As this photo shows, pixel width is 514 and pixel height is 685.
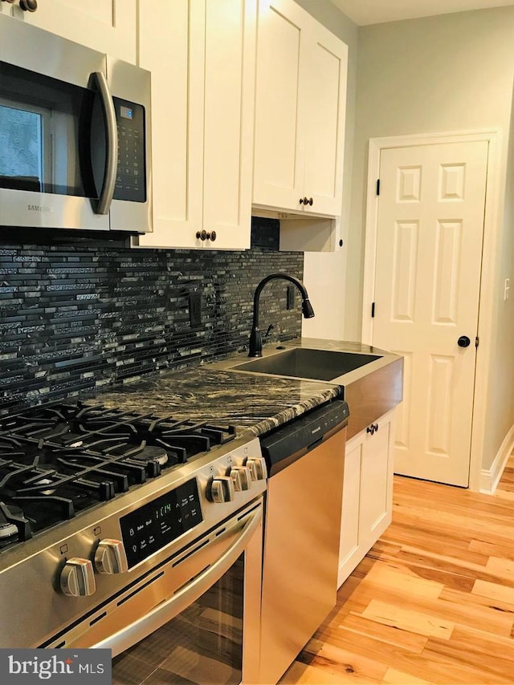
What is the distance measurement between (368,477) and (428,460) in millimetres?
1442

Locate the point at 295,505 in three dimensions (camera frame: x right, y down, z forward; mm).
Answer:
(116, 497, 1924)

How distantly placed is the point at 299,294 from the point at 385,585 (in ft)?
4.90

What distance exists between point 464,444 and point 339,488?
1887 mm

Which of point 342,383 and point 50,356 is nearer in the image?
point 50,356

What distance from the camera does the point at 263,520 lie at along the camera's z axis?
1.74 meters

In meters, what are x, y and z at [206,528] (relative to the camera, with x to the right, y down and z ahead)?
(-0.11, 0.42, 1.44)

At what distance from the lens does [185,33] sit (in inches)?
72.9

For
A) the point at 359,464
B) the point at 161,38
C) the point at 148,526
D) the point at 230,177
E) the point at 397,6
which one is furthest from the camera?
the point at 397,6

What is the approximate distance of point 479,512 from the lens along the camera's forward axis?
3541mm

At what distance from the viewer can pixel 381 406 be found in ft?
8.76

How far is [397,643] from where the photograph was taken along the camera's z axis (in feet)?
7.68

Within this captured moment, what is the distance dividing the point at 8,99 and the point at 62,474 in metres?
0.76

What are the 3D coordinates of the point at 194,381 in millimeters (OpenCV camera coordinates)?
(-222, 139, 2252)

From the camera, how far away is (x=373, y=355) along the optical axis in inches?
112

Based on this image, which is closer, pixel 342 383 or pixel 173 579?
pixel 173 579

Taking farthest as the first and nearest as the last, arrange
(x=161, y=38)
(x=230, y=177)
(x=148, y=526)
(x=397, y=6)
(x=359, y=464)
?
(x=397, y=6), (x=359, y=464), (x=230, y=177), (x=161, y=38), (x=148, y=526)

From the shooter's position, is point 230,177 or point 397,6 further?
point 397,6

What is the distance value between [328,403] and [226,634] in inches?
32.5

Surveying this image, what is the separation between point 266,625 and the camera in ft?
5.95

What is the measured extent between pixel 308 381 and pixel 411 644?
1.05 m

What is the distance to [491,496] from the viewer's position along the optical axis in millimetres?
3777

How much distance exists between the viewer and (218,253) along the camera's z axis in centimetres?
264
